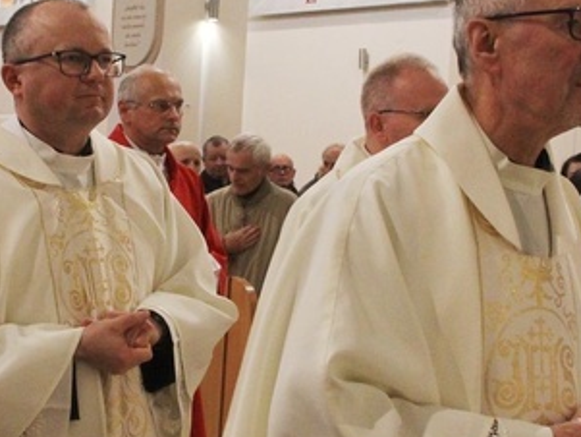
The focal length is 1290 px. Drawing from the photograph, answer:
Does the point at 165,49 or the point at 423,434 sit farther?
the point at 165,49

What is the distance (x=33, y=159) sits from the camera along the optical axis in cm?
292

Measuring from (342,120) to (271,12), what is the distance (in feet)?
5.96

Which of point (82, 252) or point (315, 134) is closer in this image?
point (82, 252)

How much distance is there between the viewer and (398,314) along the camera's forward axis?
6.56ft

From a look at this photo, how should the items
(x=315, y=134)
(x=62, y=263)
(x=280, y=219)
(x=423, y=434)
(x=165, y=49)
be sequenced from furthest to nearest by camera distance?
1. (x=315, y=134)
2. (x=165, y=49)
3. (x=280, y=219)
4. (x=62, y=263)
5. (x=423, y=434)

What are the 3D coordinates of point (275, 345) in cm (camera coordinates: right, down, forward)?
(-3, 21, 216)

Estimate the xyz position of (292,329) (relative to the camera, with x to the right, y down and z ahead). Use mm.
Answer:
(3, 178, 2059)

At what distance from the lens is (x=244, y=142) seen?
6.60m

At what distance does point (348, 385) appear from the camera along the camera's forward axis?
1.95m

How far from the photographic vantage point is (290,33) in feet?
52.5

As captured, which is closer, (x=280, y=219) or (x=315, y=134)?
(x=280, y=219)

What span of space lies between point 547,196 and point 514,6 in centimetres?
37

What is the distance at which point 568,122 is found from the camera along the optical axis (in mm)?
2196

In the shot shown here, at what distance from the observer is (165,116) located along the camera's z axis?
5.11 m

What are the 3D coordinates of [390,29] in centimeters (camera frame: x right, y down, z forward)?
(114, -214, 1483)

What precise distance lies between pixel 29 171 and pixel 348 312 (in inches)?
45.9

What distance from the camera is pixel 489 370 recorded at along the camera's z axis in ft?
6.94

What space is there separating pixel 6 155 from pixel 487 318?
1.27 metres

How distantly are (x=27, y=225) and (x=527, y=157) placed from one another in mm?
1152

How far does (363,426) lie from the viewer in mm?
1928

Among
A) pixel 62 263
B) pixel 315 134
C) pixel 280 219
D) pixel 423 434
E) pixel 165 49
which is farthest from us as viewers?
pixel 315 134

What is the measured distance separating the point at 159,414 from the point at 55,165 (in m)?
0.63
